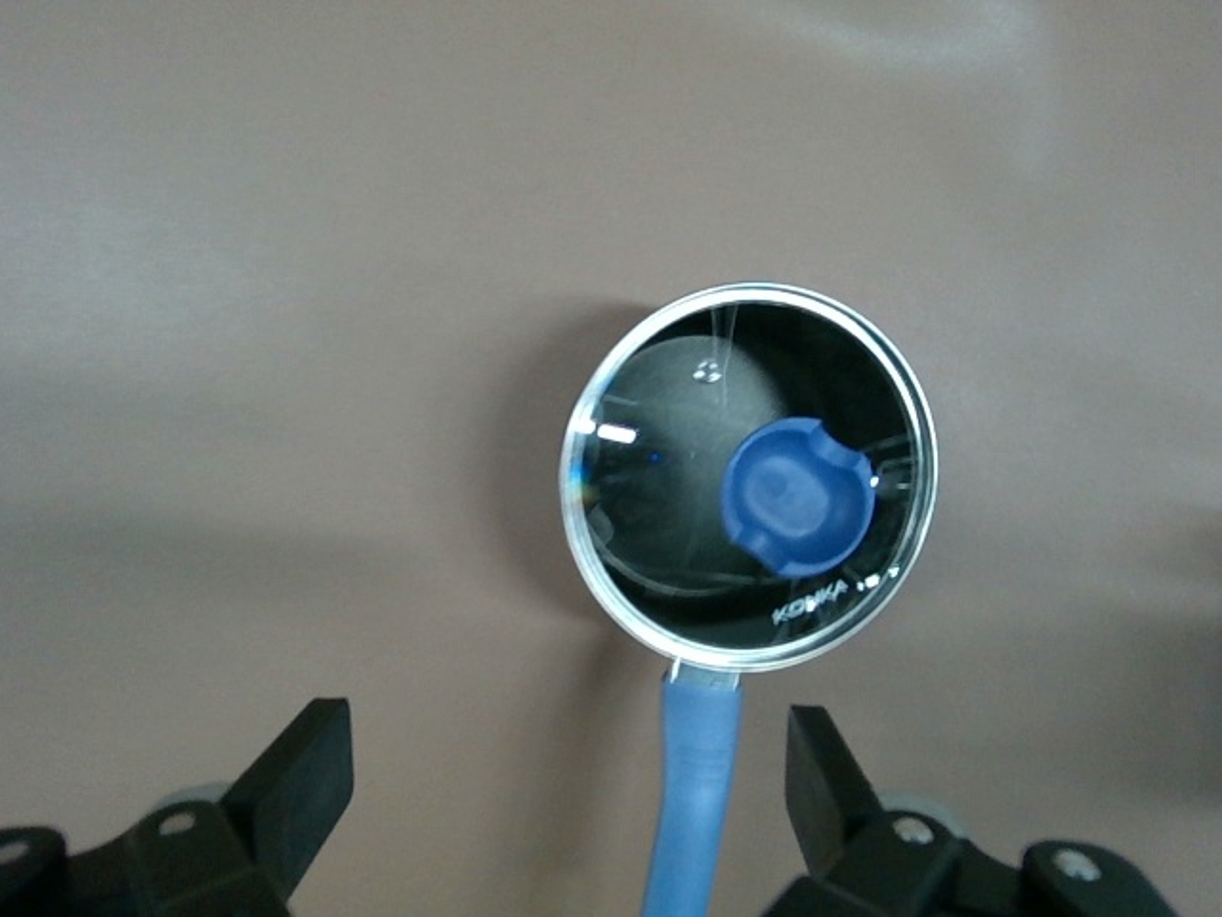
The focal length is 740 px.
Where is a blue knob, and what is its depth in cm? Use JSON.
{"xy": [799, 493], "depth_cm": 28.4}
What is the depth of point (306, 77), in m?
0.36
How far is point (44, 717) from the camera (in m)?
0.37
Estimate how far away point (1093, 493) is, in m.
0.45
